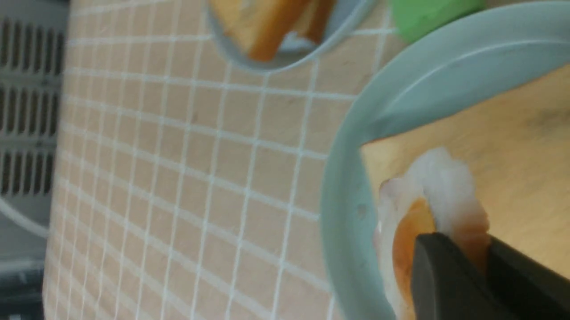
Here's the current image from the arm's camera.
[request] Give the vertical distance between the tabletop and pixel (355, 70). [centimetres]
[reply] 0
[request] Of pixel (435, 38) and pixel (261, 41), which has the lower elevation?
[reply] pixel (435, 38)
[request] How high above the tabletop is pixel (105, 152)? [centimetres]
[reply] 0
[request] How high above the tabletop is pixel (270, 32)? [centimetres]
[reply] 6
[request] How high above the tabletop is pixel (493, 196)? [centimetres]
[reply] 3
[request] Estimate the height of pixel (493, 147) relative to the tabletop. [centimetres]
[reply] 3
